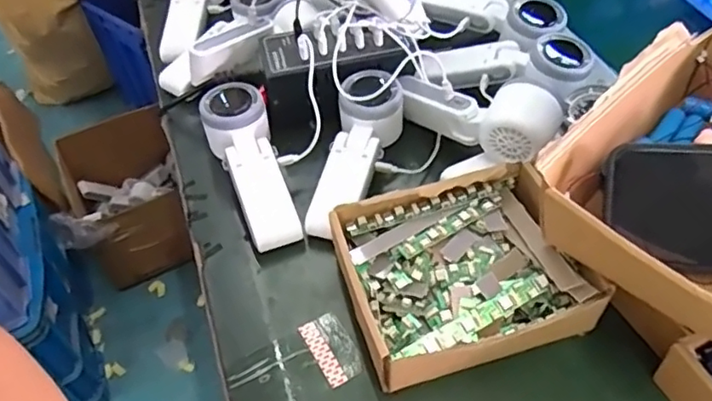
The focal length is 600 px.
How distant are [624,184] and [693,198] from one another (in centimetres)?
4.3

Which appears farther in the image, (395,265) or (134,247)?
(134,247)

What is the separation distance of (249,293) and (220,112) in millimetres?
171

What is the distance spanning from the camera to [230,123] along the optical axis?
0.527m

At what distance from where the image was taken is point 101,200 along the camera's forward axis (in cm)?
142.6

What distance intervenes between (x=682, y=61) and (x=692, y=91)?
0.048 m

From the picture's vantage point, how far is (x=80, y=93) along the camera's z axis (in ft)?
5.818

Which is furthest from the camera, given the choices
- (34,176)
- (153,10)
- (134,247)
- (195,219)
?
(34,176)

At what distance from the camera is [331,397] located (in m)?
0.415

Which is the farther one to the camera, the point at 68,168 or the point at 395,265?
the point at 68,168

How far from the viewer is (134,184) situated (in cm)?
139.3

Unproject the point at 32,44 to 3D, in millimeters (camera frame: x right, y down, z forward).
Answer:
(-822, -396, 1509)

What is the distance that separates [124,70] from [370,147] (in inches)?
55.38

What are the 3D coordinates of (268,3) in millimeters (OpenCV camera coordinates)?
(-95, -214, 649)

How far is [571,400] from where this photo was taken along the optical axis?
40.2cm

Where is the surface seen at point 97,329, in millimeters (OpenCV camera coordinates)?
(-555, 276, 1272)

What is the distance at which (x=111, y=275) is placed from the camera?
130.8cm

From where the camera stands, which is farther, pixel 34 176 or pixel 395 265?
pixel 34 176

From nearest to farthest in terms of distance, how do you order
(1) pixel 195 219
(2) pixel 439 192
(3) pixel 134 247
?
(2) pixel 439 192, (1) pixel 195 219, (3) pixel 134 247

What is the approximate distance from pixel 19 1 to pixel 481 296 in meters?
1.399

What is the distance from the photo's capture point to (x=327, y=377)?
42.3cm

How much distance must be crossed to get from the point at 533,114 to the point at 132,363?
1071mm

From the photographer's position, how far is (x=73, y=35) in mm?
1506
